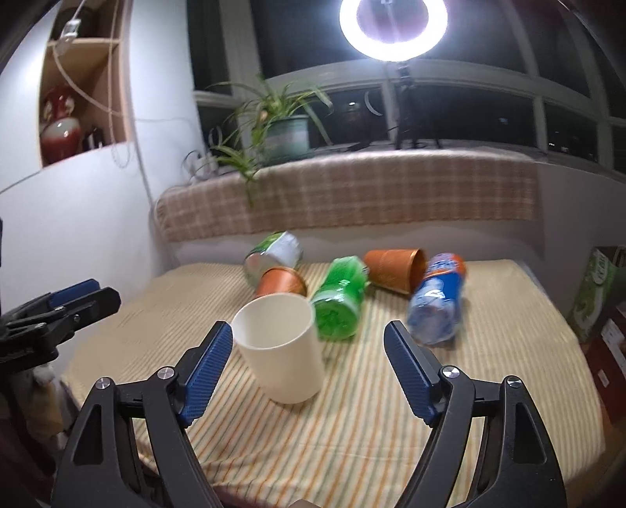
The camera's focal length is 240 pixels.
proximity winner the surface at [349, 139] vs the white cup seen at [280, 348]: white cup seen at [280, 348]
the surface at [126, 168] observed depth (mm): 477
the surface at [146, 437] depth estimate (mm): 167
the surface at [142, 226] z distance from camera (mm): 552
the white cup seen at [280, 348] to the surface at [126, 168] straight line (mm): 644
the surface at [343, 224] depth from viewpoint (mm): 461
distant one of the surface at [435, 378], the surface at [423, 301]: surface at [423, 301]
